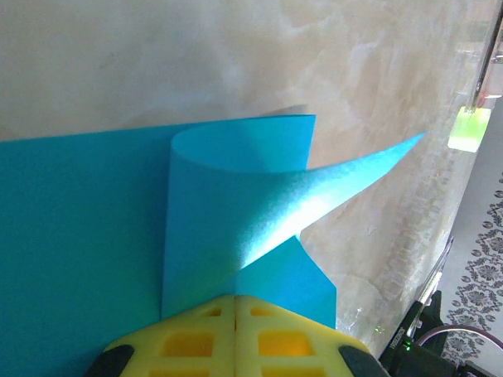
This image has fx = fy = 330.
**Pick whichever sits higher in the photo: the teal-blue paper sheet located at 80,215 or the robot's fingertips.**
the teal-blue paper sheet located at 80,215

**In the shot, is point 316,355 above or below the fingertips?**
below

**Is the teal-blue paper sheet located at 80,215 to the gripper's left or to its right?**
left

